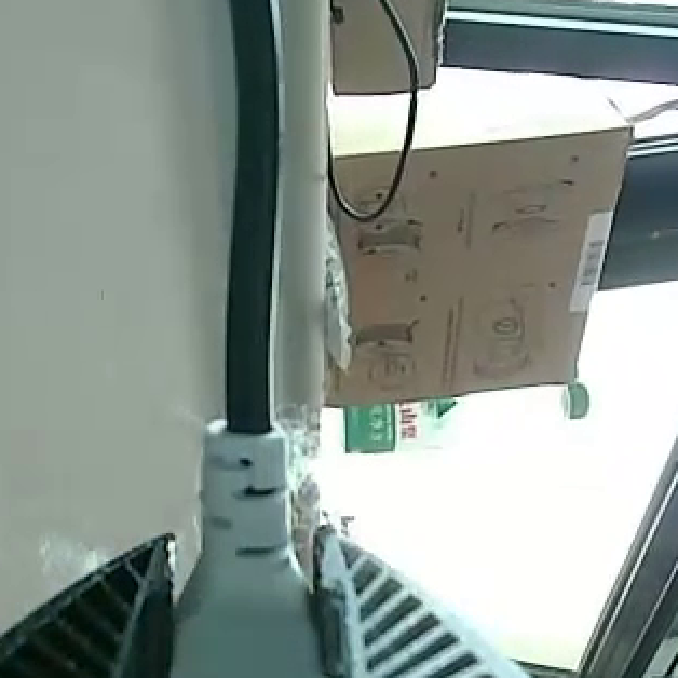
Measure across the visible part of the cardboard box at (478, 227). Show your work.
Actual size ≈ 16.8 cm
Opposite edges: (466, 391), (491, 75)
Size in the image = √((491 - 466)² + (391 - 75)²) = 317 px
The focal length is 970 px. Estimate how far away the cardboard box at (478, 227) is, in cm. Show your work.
Depth = focal length · actual size / size in the image = 970 · 16.8 / 317 = 51.4 cm
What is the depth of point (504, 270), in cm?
49.9
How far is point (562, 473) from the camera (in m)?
0.791
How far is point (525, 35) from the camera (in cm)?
52.3
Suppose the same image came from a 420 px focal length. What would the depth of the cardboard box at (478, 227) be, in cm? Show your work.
Depth = focal length · actual size / size in the image = 420 · 16.8 / 317 = 22.3 cm
